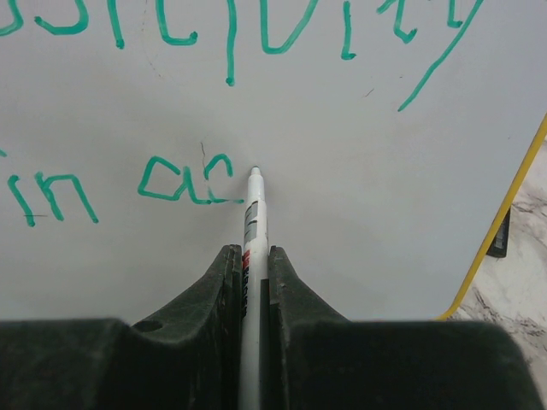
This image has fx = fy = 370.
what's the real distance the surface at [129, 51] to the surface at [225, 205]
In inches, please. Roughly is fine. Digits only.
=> 3
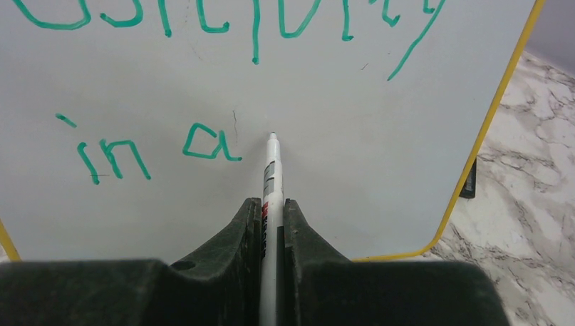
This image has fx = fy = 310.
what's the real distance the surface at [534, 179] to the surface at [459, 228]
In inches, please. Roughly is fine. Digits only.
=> 6
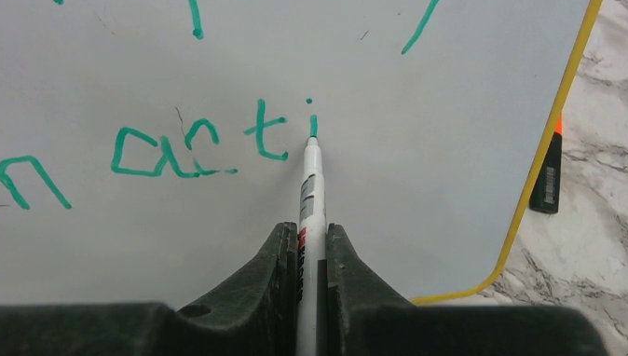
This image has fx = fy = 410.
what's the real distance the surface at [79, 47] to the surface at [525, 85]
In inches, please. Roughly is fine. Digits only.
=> 8
